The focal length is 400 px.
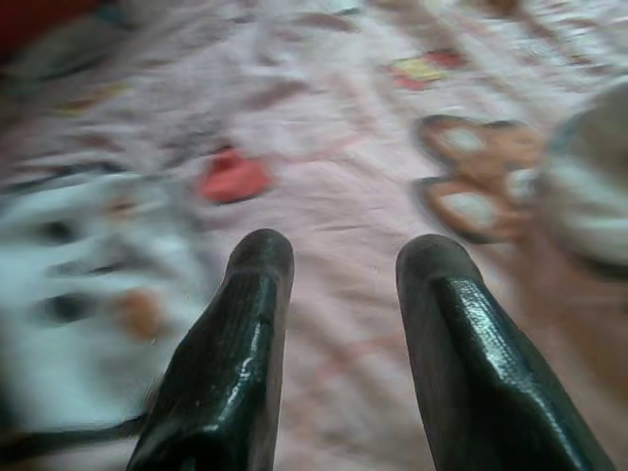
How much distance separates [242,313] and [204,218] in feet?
0.626

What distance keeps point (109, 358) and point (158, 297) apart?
3.5 centimetres

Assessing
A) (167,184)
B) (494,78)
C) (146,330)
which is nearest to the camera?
(146,330)

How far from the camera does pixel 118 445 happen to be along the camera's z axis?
0.162 m

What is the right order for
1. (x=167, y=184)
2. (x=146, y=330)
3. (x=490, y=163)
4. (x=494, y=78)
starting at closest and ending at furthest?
(x=146, y=330) → (x=167, y=184) → (x=490, y=163) → (x=494, y=78)

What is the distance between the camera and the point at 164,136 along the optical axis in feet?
0.916

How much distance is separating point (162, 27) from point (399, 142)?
276 mm

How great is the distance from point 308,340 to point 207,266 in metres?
0.070

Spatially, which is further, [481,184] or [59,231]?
[481,184]

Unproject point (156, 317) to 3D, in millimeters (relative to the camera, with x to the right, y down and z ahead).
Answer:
(-79, 40, 193)

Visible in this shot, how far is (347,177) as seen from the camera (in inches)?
11.19

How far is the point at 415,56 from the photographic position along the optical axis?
1.401ft

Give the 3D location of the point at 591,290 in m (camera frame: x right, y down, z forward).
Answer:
(0.125, 0.026, 0.182)

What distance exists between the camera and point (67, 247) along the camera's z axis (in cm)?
20.8

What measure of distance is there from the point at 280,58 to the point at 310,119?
0.271 ft

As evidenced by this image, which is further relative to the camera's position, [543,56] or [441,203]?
[543,56]

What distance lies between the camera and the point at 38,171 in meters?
0.249

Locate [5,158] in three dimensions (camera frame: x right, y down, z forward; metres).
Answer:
(-0.221, -0.054, 0.278)

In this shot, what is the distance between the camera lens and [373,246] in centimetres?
24.3

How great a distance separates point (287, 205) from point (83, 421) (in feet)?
0.513

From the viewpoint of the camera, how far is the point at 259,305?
0.066m

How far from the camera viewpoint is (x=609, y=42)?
497 mm

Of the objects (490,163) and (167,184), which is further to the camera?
(490,163)
